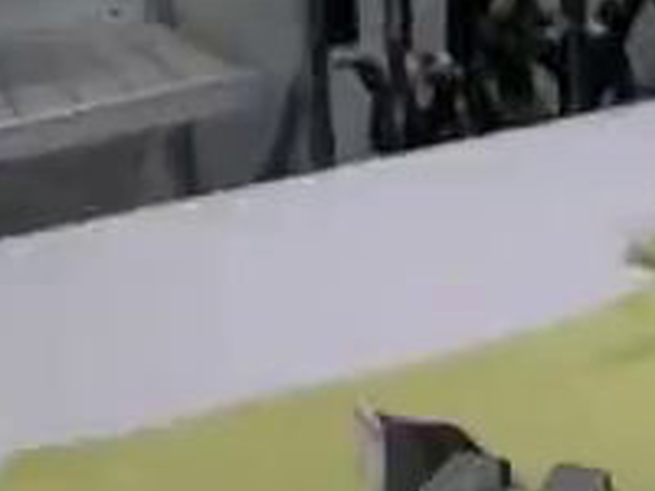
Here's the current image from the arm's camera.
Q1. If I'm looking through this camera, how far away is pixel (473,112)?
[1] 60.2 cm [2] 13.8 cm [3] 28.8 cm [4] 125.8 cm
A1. 4

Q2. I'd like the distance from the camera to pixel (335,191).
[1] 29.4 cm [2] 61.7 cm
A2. 2

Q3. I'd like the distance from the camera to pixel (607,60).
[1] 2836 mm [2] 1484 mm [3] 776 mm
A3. 2

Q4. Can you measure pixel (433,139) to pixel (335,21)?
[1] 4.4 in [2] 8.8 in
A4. 2

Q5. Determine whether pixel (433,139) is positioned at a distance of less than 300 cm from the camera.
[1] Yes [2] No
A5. 1

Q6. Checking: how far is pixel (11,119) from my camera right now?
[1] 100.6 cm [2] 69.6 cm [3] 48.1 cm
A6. 1

